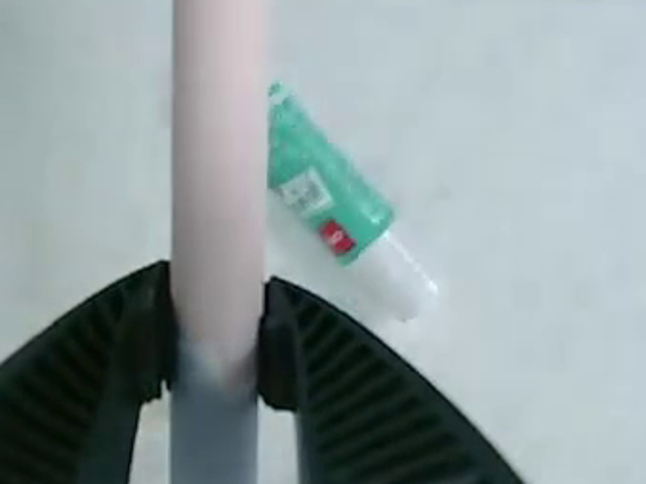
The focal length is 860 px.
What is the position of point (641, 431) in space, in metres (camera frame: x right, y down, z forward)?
(0.089, 0.053, 0.257)

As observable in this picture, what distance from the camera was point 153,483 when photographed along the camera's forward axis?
0.773 ft

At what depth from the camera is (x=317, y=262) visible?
0.240 m

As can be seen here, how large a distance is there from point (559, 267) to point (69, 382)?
178 mm

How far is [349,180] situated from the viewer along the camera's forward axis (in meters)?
0.233

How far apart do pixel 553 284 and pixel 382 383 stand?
0.505 ft

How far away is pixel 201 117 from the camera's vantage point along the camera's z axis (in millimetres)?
118

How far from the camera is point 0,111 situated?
225 mm

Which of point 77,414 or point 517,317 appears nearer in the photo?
point 77,414

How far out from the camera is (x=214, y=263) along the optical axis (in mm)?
124

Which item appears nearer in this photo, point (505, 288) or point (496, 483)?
point (496, 483)

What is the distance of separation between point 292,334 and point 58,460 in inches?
1.56

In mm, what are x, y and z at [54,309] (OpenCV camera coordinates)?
(-72, 18, 229)

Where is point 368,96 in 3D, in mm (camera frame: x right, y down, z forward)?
(13, -41, 242)

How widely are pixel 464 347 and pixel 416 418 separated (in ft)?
0.485

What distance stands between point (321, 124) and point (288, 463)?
93mm

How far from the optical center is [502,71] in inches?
9.78

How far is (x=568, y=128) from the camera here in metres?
0.252

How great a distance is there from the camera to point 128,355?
0.111m

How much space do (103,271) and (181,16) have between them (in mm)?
128

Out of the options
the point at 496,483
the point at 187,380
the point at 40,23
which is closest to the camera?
the point at 496,483

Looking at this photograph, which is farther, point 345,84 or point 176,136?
point 345,84

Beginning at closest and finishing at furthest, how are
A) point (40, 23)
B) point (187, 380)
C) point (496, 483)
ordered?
point (496, 483)
point (187, 380)
point (40, 23)
